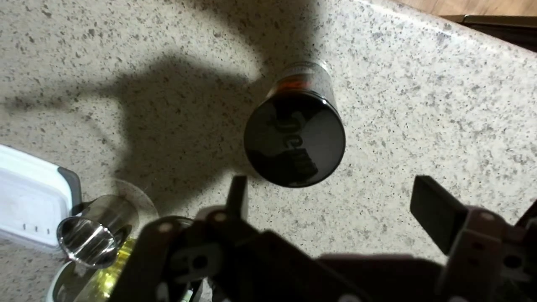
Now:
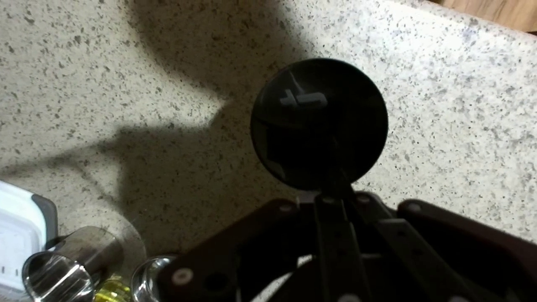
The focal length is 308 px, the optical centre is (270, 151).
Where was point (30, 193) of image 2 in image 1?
[56, 166]
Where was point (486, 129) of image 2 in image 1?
[452, 121]
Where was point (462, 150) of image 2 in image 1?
[431, 139]
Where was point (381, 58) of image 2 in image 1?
[364, 57]
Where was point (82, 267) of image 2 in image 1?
[106, 229]
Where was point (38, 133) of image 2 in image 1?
[60, 114]
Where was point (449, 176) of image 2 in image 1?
[418, 160]
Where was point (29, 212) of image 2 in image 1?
[56, 182]
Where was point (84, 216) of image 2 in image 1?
[104, 186]
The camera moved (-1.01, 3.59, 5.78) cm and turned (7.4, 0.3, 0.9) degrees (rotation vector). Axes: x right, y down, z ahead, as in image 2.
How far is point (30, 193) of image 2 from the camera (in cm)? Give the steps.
In image 1: (56, 166)
Lens distortion: small
Corrected for the turn = (56, 166) rotated by (-7.4, -0.3, -0.9) degrees = (51, 210)
Shift in x = 51 - 30 = 21 px
Pixels from centre = 51 - 270 = -219 px
Depth = (focal length * move right - pixels from centre * move ahead) / shift = (308 * (-1.01) - (-219) * 5.78) / 21 = (-311.08 - (-1265.82)) / 21 = 954.74 / 21 = 45.5 cm
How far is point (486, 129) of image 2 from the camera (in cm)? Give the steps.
In image 1: (452, 121)
Lens distortion: small
Corrected for the turn = (452, 121) rotated by (-7.4, -0.3, -0.9) degrees = (449, 158)
Shift in x = 449 - 486 = -37 px
Pixels from centre = 449 - 270 = 179 px
Depth = (focal length * move right - pixels from centre * move ahead) / shift = (308 * (-1.01) - 179 * 5.78) / (-37) = (-311.08 - 1034.62) / (-37) = -1345.7 / (-37) = 36.4 cm
